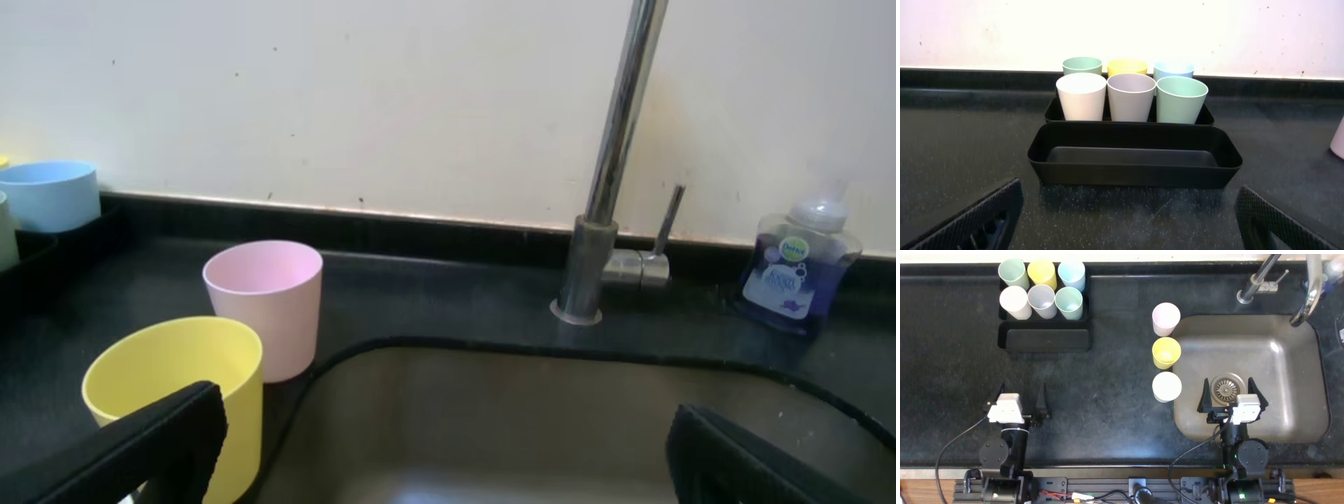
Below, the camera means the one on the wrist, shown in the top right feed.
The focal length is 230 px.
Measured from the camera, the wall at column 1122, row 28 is 0.47 meters away.
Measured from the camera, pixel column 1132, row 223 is 0.25 meters away.
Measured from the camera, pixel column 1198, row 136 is 0.33 meters away.
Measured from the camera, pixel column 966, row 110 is 0.45 meters away.
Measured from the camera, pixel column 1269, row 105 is 0.49 meters away.
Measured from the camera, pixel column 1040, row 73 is 0.50 meters away.
